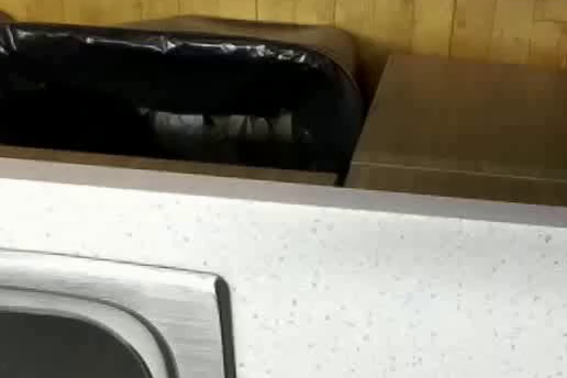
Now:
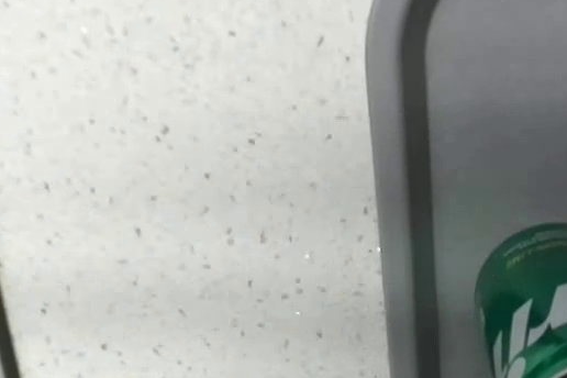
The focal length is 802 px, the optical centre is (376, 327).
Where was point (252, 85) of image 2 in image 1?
out of view
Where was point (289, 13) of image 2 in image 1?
out of view
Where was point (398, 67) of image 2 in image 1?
out of view
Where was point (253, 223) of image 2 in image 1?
out of view
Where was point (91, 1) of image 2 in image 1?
out of view
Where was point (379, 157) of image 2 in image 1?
out of view
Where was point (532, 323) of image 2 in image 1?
out of view
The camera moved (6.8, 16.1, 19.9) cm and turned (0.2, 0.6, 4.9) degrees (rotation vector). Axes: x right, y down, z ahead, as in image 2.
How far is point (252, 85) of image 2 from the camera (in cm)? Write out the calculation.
Match in image 1: out of view, so can't triangulate
Depth by eye ~ 28.2 cm
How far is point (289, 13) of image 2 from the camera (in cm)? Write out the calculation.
Match in image 1: out of view, so can't triangulate
Depth by eye ~ 27.2 cm
